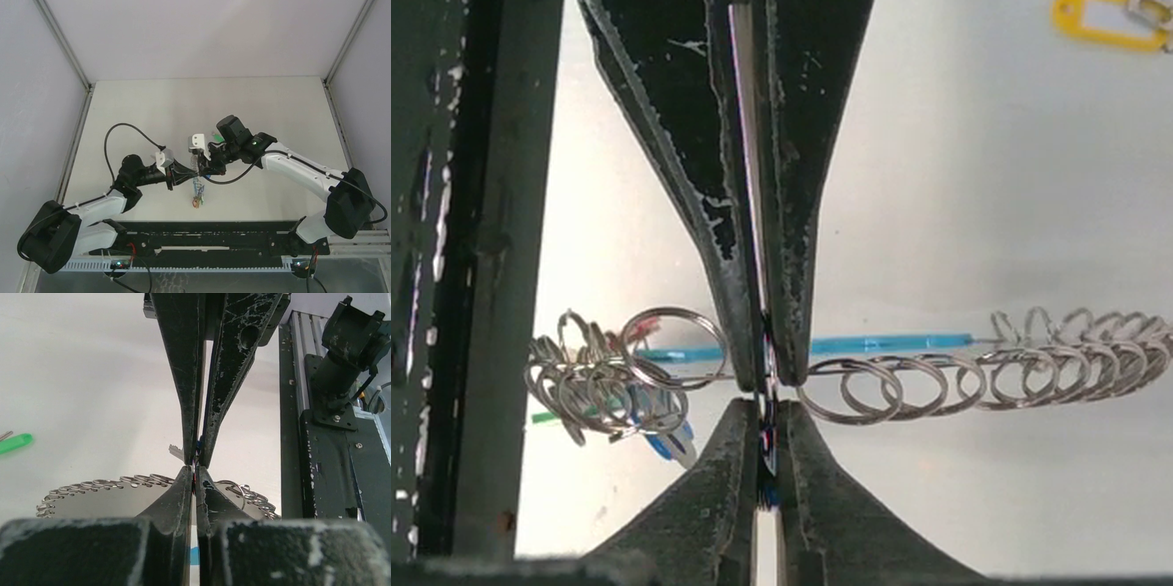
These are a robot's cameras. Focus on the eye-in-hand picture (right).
Please find the distance between the yellow key seen at <1101, 17> and the gripper's fingertips. Tell me briefly.
Answer: About 10.0 inches straight-line.
In this wrist-cam shot, is the turquoise sleeve seen at <887, 344> on the left or the right side of the fingers? Tell me briefly.
Answer: Hmm, right.
how far to the black rail seen at <391, 257> from the fingertips
Tell me briefly.
Answer: I'd put it at 9.2 inches.
